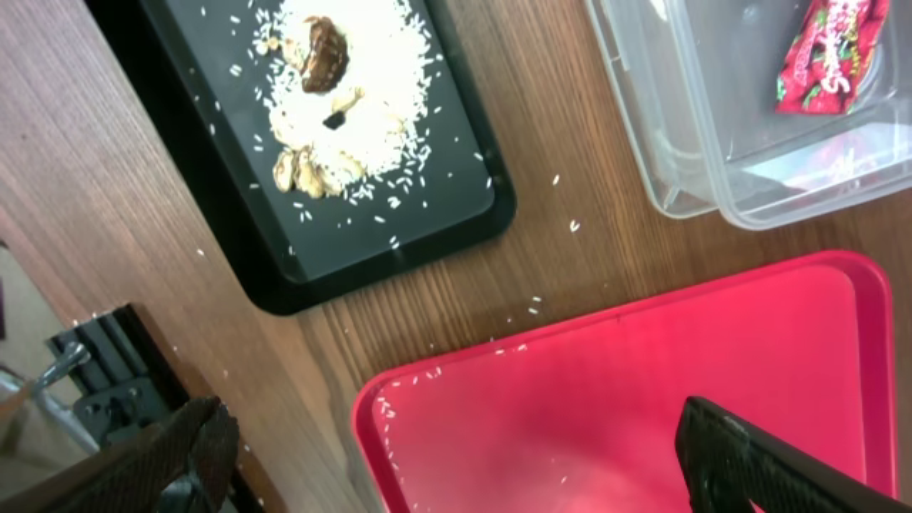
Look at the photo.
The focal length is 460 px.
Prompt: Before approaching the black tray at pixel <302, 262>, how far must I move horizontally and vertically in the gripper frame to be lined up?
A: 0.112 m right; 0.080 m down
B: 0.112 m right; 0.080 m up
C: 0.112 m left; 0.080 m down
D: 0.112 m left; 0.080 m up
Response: C

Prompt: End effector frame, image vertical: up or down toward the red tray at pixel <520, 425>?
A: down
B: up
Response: A

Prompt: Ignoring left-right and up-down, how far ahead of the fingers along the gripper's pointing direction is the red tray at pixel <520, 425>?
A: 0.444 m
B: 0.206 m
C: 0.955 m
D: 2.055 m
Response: B

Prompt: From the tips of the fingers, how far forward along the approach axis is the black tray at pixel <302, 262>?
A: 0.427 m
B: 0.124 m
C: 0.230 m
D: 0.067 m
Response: C

